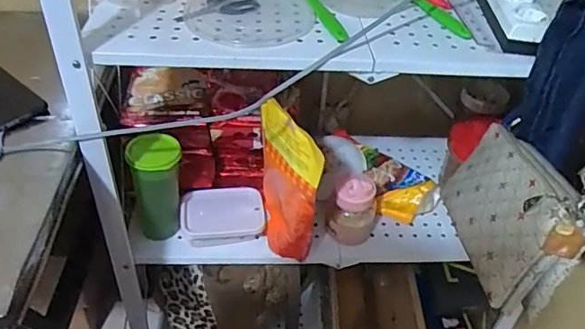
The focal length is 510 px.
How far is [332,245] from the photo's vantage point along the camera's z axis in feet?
2.768

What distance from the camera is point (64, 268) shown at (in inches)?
38.29

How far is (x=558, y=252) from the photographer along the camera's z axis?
1.623 feet

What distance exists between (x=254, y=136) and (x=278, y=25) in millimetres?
210

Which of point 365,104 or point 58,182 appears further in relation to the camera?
point 365,104

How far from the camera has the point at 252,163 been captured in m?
0.868

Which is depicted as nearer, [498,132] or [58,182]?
[58,182]

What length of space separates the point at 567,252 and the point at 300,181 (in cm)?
33.3

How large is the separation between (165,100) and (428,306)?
0.689 meters

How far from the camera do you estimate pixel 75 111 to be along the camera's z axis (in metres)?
0.612

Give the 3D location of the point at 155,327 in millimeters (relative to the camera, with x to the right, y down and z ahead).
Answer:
(-298, 354, 1122)

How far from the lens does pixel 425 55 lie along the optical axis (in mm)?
620

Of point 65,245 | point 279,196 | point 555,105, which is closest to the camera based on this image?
point 555,105

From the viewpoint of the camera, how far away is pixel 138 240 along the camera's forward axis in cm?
83.1

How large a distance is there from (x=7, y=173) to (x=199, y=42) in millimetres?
266

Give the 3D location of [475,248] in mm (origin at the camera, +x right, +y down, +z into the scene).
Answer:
(207, 95, 573)

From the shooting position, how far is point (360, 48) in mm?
603

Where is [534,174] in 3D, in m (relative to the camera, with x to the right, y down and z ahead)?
(0.263, 0.011, 0.547)

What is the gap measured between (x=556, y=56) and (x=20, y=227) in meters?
0.626

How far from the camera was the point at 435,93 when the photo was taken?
39.02 inches

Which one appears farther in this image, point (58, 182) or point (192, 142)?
point (192, 142)

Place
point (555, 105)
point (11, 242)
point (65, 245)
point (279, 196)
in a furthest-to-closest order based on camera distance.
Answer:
point (65, 245), point (279, 196), point (555, 105), point (11, 242)

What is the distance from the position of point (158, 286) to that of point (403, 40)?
2.065ft
